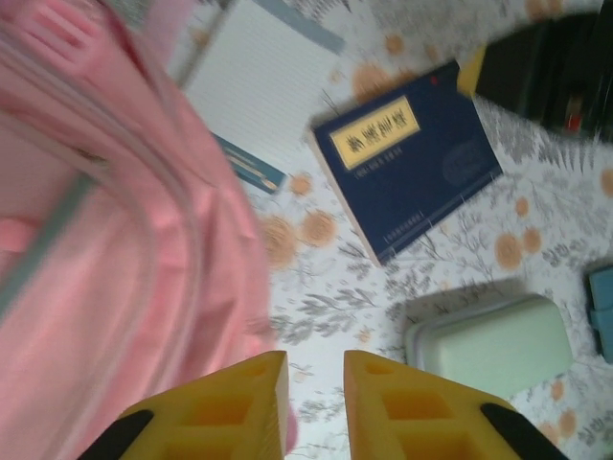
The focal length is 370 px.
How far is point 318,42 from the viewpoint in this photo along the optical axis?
1.003 ft

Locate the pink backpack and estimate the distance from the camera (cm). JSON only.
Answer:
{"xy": [86, 241], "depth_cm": 17.8}

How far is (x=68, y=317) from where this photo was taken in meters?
0.171

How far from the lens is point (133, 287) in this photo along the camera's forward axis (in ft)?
0.603

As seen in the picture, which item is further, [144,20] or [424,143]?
[424,143]

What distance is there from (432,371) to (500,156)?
9.66 inches

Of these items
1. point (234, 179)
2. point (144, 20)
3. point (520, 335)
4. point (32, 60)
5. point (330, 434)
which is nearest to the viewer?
point (32, 60)

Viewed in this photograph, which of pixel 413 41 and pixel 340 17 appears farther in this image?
pixel 413 41

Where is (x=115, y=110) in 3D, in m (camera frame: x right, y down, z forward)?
(-0.101, -0.062, 0.192)

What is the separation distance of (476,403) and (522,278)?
38.6 cm

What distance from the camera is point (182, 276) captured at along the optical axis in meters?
0.195

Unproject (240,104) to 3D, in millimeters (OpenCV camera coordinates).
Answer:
(-53, -96, 284)

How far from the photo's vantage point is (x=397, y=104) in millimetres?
337

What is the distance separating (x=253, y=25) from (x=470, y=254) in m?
0.286

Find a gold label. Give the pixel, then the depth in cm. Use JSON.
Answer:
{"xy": [375, 131], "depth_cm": 32.5}

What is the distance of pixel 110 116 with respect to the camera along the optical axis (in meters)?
0.190

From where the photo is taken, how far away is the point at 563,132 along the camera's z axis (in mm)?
221

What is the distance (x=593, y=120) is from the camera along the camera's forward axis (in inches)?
8.13

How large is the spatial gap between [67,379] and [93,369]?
11mm

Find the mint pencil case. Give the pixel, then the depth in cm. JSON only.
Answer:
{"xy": [492, 350], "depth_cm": 30.8}
